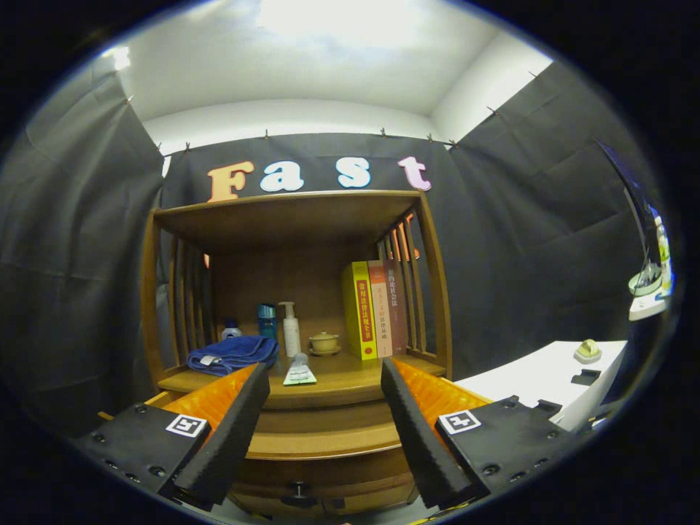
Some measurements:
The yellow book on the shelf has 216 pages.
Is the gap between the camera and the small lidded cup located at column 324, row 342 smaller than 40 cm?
Nope.

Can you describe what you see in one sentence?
My two gripper jaws point toward a brown shelf holding a blue towel, bottles, a tube, a small lidded pot and upright books, with colourful letters above it and dark curtains around.

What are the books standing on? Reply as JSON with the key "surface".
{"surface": "brown wooden shelf"}

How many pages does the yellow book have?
The yellow book has 216 pages.

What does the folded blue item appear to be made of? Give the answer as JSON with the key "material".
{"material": "fabric"}

